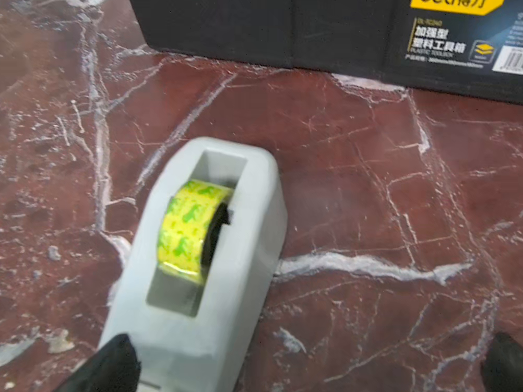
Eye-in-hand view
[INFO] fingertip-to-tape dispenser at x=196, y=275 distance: 2.4 inches
